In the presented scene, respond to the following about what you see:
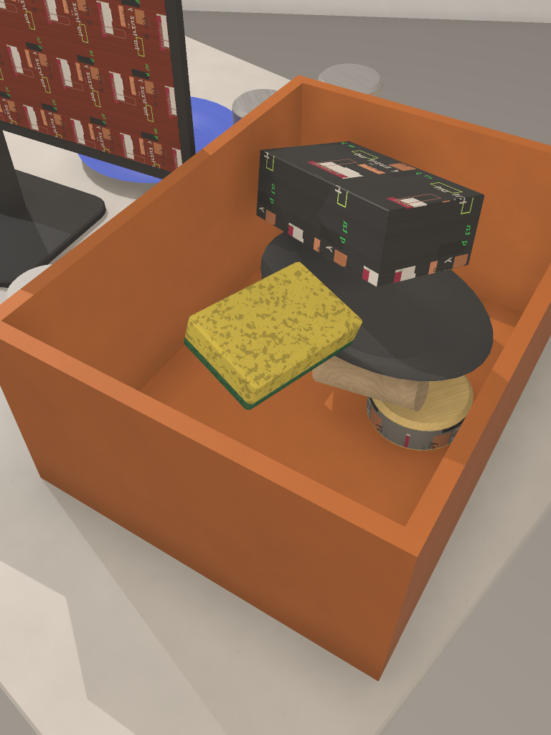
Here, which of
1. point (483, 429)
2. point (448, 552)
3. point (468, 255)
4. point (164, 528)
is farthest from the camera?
point (468, 255)

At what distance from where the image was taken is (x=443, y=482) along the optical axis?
36.1 centimetres

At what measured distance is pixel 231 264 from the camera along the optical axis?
0.678 metres

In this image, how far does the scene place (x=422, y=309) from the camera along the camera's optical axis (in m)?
0.627

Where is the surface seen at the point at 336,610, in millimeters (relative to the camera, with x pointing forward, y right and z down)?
(422, 37, 145)

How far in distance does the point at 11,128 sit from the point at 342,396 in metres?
0.404

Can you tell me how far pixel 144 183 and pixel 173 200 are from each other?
1.046 feet

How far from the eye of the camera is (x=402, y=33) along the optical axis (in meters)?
2.859

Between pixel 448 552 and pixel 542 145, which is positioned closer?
pixel 448 552

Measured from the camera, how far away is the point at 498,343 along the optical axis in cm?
66.2

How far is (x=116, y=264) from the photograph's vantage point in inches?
20.53

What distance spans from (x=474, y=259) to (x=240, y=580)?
38.9cm

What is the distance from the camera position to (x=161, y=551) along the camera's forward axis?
1.709 feet

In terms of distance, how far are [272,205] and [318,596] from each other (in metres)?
0.346

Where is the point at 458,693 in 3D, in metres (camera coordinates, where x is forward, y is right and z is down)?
(1.138, 0.296, 0.526)

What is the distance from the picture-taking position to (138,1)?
510mm

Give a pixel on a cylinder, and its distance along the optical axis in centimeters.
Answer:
(371, 383), 55.2 centimeters

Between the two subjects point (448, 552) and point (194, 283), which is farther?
point (194, 283)
